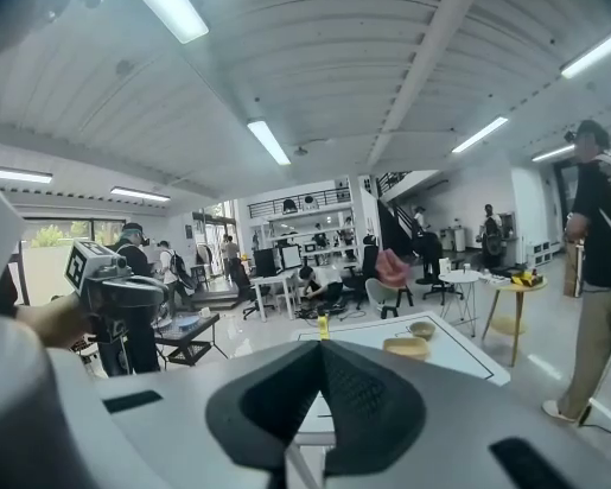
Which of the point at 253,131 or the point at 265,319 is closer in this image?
the point at 253,131

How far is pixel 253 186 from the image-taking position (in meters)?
4.172

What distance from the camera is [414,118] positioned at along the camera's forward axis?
2106 mm

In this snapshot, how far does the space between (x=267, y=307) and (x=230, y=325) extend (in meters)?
0.846

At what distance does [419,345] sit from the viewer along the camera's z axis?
57.8cm

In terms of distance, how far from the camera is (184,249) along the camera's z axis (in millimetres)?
4952

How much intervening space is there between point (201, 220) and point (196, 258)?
1.201 meters

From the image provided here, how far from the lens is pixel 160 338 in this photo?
125.7cm

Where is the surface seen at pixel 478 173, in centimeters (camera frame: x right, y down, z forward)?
(434.1, -185.6, 322.6)

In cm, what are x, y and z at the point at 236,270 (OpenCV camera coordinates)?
(-135.4, 49.3, 339.9)

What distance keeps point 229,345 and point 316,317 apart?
139.4cm

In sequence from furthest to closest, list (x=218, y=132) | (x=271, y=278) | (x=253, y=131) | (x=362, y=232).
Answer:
(x=362, y=232)
(x=271, y=278)
(x=218, y=132)
(x=253, y=131)

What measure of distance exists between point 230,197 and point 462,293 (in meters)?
5.246

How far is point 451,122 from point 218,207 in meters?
6.112

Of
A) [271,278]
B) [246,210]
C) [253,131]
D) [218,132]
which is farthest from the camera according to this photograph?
[246,210]

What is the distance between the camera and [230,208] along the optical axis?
5.492m

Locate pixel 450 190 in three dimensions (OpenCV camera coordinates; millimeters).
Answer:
(4320, -1679, 4332)

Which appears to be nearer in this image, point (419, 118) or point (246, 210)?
point (419, 118)

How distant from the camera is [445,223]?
15.795 ft

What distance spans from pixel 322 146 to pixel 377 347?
3.194m

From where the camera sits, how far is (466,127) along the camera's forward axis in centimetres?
208.9

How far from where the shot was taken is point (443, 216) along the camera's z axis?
4.864 m
